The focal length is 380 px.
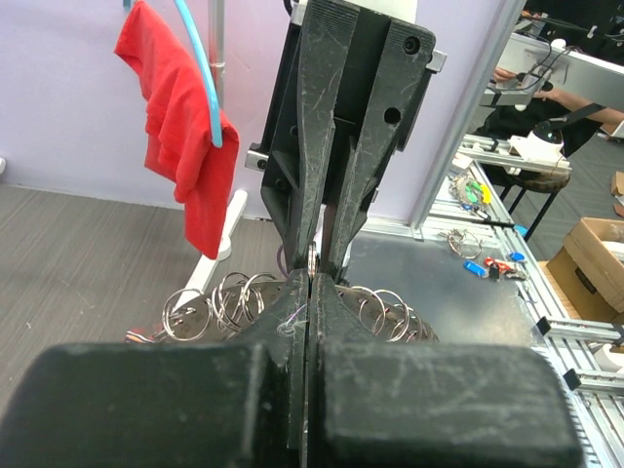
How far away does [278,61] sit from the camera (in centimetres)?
69.5

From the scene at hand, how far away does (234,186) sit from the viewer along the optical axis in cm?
88.1

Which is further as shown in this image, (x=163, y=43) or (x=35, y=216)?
(x=35, y=216)

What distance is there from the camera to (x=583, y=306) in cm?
103.6

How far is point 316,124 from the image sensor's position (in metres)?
0.165

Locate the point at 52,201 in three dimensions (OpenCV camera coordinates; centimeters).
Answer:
(-55.2, -7.3, 80.2)

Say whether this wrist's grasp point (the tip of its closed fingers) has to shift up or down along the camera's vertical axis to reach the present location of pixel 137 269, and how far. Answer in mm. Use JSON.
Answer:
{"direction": "down", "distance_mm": 46}

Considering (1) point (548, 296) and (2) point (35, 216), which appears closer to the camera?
(2) point (35, 216)

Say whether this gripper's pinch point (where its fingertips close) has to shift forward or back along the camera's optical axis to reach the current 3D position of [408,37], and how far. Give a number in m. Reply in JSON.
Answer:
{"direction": "forward", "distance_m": 0.020}

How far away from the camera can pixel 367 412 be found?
0.110 feet

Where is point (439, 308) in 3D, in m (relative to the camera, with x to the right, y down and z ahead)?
(0.251, 0.144, 0.754)

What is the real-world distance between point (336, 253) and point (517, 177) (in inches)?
59.36

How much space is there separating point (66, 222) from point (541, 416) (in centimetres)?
89.6

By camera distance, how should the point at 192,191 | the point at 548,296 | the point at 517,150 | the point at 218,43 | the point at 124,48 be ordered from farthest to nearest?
the point at 517,150
the point at 548,296
the point at 124,48
the point at 192,191
the point at 218,43

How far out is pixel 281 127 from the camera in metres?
0.197

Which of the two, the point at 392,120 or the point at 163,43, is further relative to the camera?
the point at 163,43

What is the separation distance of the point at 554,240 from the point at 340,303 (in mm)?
2515

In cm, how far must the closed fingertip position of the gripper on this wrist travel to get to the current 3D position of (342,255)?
1.8

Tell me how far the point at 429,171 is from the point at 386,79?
2.350 ft

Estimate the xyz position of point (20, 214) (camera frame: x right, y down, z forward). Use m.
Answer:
(-0.587, -0.044, 0.761)

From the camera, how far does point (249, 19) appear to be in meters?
0.648

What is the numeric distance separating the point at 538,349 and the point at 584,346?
11.4 cm

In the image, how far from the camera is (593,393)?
66.2cm

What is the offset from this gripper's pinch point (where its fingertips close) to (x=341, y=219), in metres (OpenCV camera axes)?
(0.014, -0.023, 0.008)

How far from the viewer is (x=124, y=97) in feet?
2.437

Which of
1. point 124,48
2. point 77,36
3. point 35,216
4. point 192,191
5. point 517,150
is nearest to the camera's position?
point 192,191
